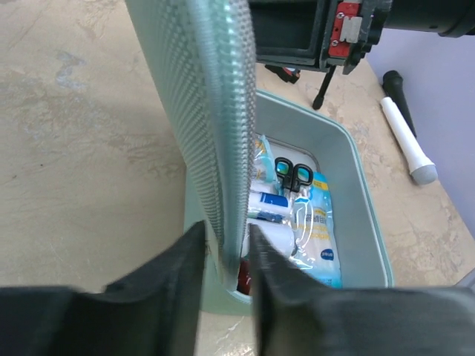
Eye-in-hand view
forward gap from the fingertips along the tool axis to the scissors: 19.4 cm.
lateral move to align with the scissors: Right: 8.4 cm.
